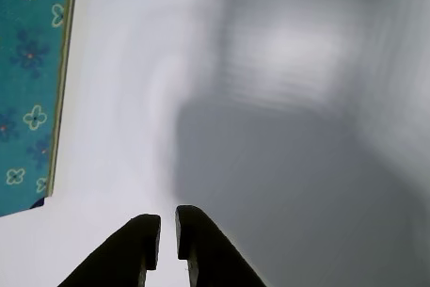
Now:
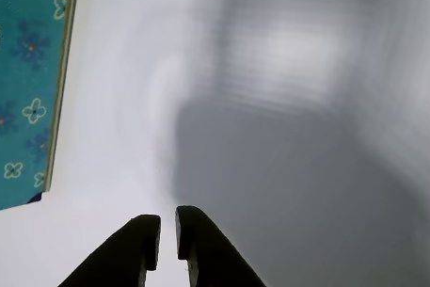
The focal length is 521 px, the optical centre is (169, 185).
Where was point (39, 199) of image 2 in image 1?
[41, 204]
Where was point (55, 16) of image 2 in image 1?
[54, 24]
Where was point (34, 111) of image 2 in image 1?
[34, 118]
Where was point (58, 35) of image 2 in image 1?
[57, 42]
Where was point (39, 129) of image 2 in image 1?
[40, 135]
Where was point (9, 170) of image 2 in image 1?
[12, 176]
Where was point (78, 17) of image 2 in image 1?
[76, 24]
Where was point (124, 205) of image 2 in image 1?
[125, 208]
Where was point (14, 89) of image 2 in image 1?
[14, 97]
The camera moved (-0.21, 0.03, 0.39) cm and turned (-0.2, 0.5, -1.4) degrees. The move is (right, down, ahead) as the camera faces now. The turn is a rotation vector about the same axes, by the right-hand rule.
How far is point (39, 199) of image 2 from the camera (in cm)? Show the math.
Match in image 1: (41, 204)
Lens distortion: small
Corrected for the turn = (41, 204) rotated by (0.2, -0.5, 1.4) degrees = (36, 199)
Parallax in x = 36 - 39 = -3 px, too small to triangulate
Depth ≈ 25.8 cm
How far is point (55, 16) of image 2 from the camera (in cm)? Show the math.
Match in image 1: (54, 24)
Lens distortion: too large to triangulate
Depth ≈ 20.5 cm
